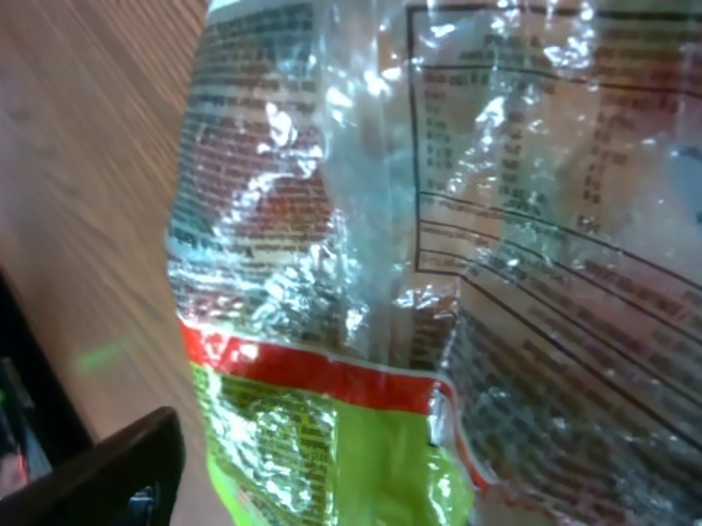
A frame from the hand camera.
**Question:** Camera-to-crinkled packet near <497, 263> range in centimeters? Use a full sentence.
**Answer:** Relative to the camera, the crinkled packet near <497, 263> sits at a depth of 8 cm.

**Question:** Give me the depth of pixel <176, 417>. Answer in centimeters. Use a full sentence.
**Answer:** The camera is separated from pixel <176, 417> by 10 cm.

**Question:** What's the depth of pixel <259, 219> in this frame in centimeters? Use a full sentence.
**Answer:** The distance from the camera to pixel <259, 219> is 10 cm.

